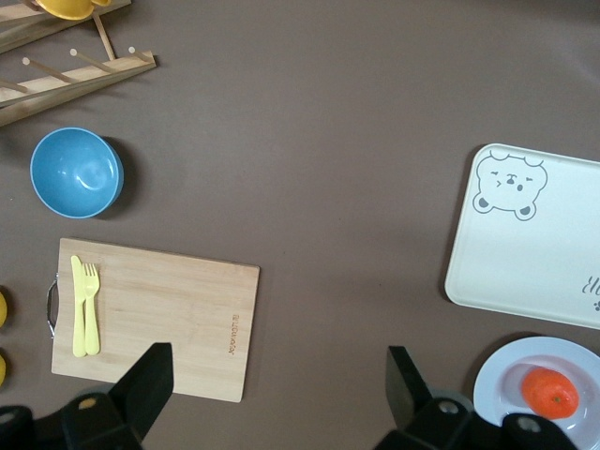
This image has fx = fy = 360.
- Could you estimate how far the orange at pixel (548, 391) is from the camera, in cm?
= 58.9
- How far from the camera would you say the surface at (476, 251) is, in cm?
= 59.4
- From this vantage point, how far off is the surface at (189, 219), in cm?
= 59.6
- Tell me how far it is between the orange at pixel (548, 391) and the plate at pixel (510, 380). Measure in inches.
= 2.2
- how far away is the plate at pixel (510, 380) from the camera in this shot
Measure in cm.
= 62.0
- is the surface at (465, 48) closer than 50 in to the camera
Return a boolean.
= true
